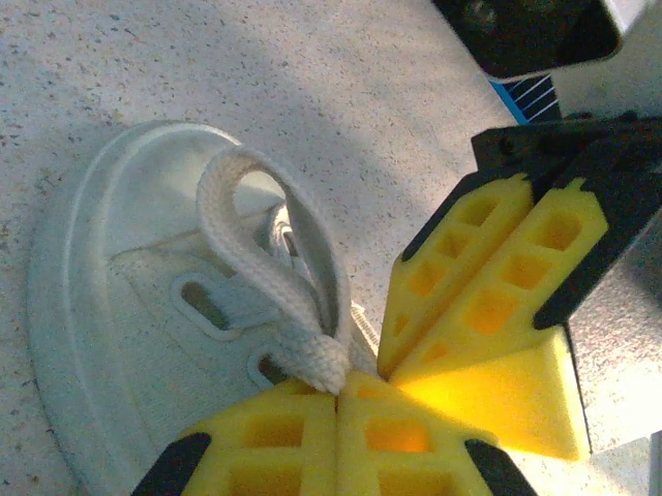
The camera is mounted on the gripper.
In the wrist image, what vertical offset does the white sneaker at (152, 336) have from the end effector's pointing axis in cm? It's 0.5 centimeters up.
Could you work out how far sideways the hand needs to shift to line up with the white sneaker at (152, 336) in cm? For the white sneaker at (152, 336): 4.8 centimeters left.
